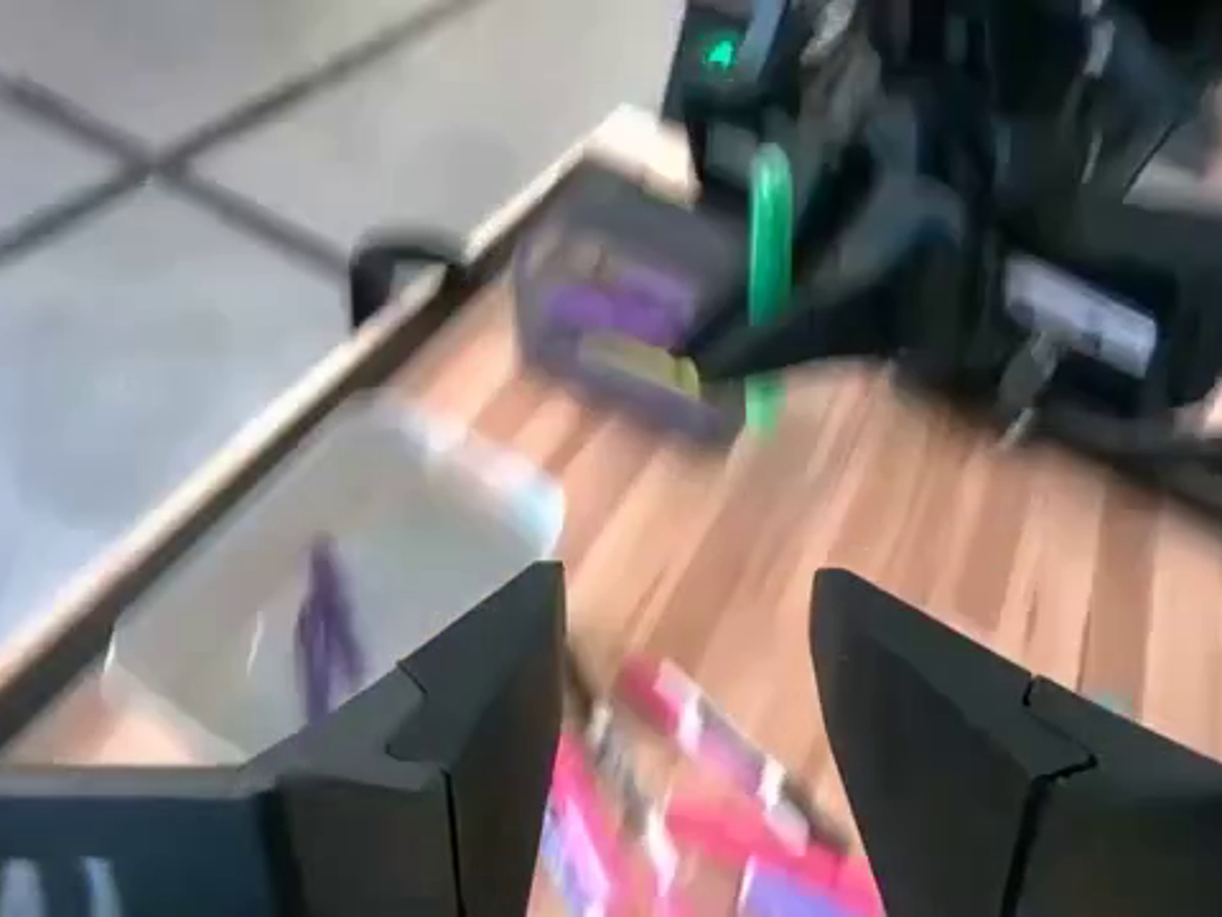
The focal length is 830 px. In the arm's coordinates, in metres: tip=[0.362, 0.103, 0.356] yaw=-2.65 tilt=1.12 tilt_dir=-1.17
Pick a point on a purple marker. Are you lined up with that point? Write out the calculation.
Purple marker: at (332, 625)
Spot straight below the gripper: below the picture
Offset right in the picture ≈ -0.114 m
Offset up in the picture ≈ 0.187 m
Picture right, in the arm's axes = (cos(yaw), sin(yaw)) = (cos(-2.65), sin(-2.65)) = (-0.882, -0.472)
Picture up, in the arm's axes = (-sin(yaw), cos(yaw)) = (0.472, -0.882)
Move = offset right · picture right + offset up · picture up = -0.114 · (-0.882, -0.472) + 0.187 · (0.472, -0.882) = (0.189, -0.111) m
Target = tip + move = (0.362, 0.103) + (0.189, -0.111) = (0.551, -0.008) m
Length of the move = √(0.189² + (-0.111)²) = 0.219 m
Lined up (within 0.02 m)? 0.219 ≥ 0.02, so no
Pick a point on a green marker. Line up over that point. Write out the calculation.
Green marker: at (770, 243)
Spot straight below the gripper: below the picture
Offset right in the picture ≈ 0.035 m
Offset up in the picture ≈ 0.146 m
Picture right, in the arm's axes = (cos(yaw), sin(yaw)) = (cos(-2.65), sin(-2.65)) = (-0.882, -0.472)
Picture up, in the arm's axes = (-sin(yaw), cos(yaw)) = (0.472, -0.882)
Move = offset right · picture right + offset up · picture up = 0.035 · (-0.882, -0.472) + 0.146 · (0.472, -0.882) = (0.038, -0.145) m
Target = tip + move = (0.362, 0.103) + (0.038, -0.145) = (0.400, -0.042) m
Length of the move = √(0.038² + (-0.145)²) = 0.150 m
Lined up before moving (within 0.02 m)? 0.150 ≥ 0.02, so no
